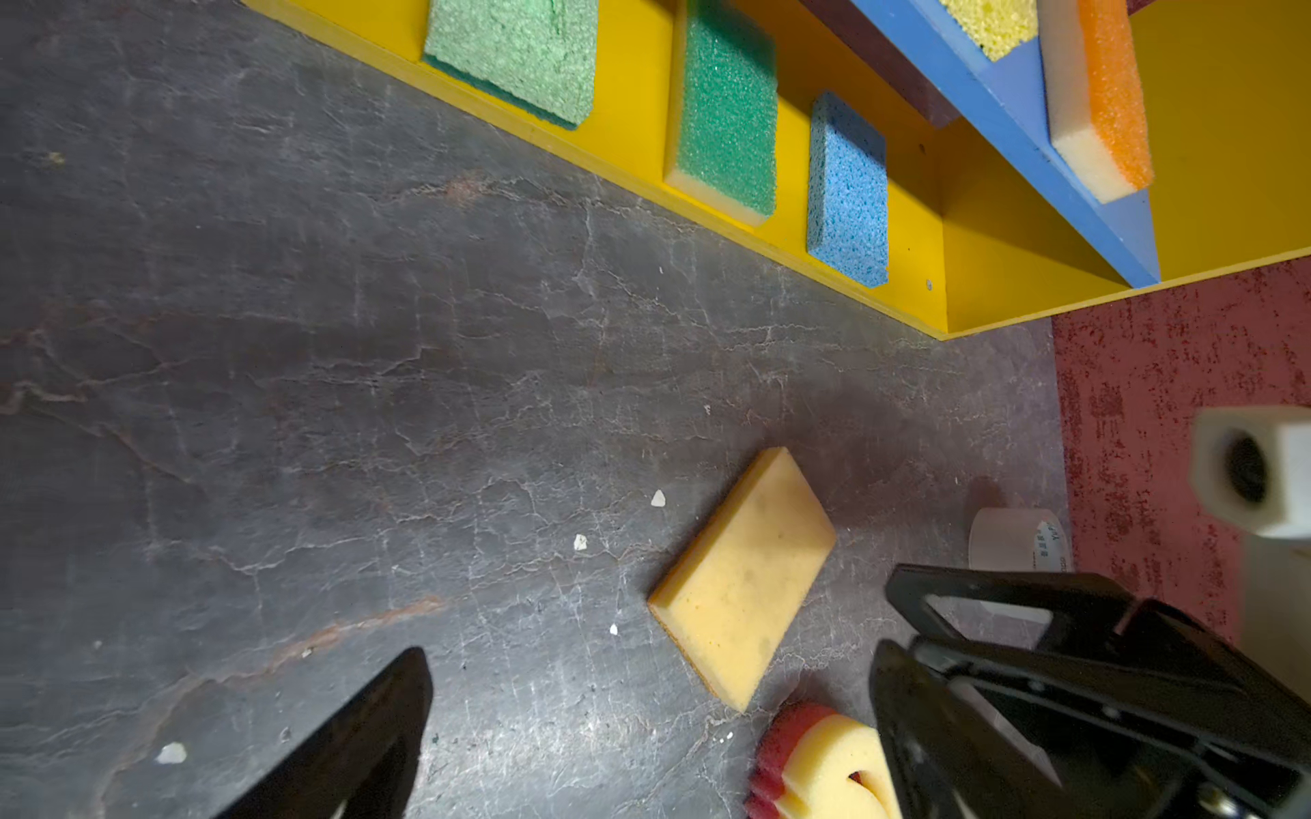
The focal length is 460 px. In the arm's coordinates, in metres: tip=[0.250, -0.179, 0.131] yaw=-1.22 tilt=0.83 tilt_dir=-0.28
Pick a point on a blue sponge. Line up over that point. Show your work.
Blue sponge: pixel (849, 149)
Spot straight below the gripper: (488, 580)
Offset right in the image: about 0.235 m
Offset up in the image: about 0.267 m
Image right, in the arm's axes = (cos(yaw), sin(yaw)) = (cos(-1.22), sin(-1.22)) = (0.344, -0.939)
Image up, in the arm's axes = (-sin(yaw), cos(yaw)) = (0.939, 0.344)
Move = offset right * image right + offset up * image up = 0.235 * (0.344, -0.939) + 0.267 * (0.939, 0.344) = (0.332, -0.129) m
Goal = tip + move = (0.250, -0.179) + (0.332, -0.129) = (0.582, -0.308) m
Distance to move = sqrt(0.332^2 + (-0.129)^2) = 0.356 m
Lined up to begin with (within 0.02 m)? 0.356 >= 0.02, so no
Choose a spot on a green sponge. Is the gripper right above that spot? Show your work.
Green sponge: pixel (516, 46)
Spot straight below the gripper: (488, 580)
Offset right in the image: about -0.009 m, ignoring height (the point only appears right of the landing spot because of the viewpoint)
Offset up in the image: about 0.212 m
Image right, in the arm's axes = (cos(yaw), sin(yaw)) = (cos(-1.22), sin(-1.22)) = (0.344, -0.939)
Image up, in the arm's axes = (-sin(yaw), cos(yaw)) = (0.939, 0.344)
Move = offset right * image right + offset up * image up = -0.009 * (0.344, -0.939) + 0.212 * (0.939, 0.344) = (0.196, 0.081) m
Goal = tip + move = (0.250, -0.179) + (0.196, 0.081) = (0.446, -0.098) m
Distance to move = sqrt(0.196^2 + 0.081^2) = 0.212 m
Lined up (within 0.02 m)? 0.212 >= 0.02, so no
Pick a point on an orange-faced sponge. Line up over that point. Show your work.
Orange-faced sponge: pixel (1090, 63)
Spot straight below the gripper: (488, 580)
Offset right in the image: about 0.210 m
Offset up in the image: about 0.212 m
Image right, in the arm's axes = (cos(yaw), sin(yaw)) = (cos(-1.22), sin(-1.22)) = (0.344, -0.939)
Image up, in the arm's axes = (-sin(yaw), cos(yaw)) = (0.939, 0.344)
Move = offset right * image right + offset up * image up = 0.210 * (0.344, -0.939) + 0.212 * (0.939, 0.344) = (0.271, -0.124) m
Goal = tip + move = (0.250, -0.179) + (0.271, -0.124) = (0.521, -0.303) m
Distance to move = sqrt(0.271^2 + (-0.124)^2) = 0.298 m
Lined up to begin with (within 0.02 m)? 0.298 >= 0.02, so no
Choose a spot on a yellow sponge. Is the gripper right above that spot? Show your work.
Yellow sponge: pixel (1004, 35)
Spot straight below the gripper: (488, 580)
Offset right in the image: about 0.140 m
Offset up in the image: about 0.194 m
Image right, in the arm's axes = (cos(yaw), sin(yaw)) = (cos(-1.22), sin(-1.22)) = (0.344, -0.939)
Image up, in the arm's axes = (-sin(yaw), cos(yaw)) = (0.939, 0.344)
Move = offset right * image right + offset up * image up = 0.140 * (0.344, -0.939) + 0.194 * (0.939, 0.344) = (0.230, -0.065) m
Goal = tip + move = (0.250, -0.179) + (0.230, -0.065) = (0.480, -0.244) m
Distance to move = sqrt(0.230^2 + (-0.065)^2) = 0.239 m
Lined up (within 0.02 m)? 0.239 >= 0.02, so no
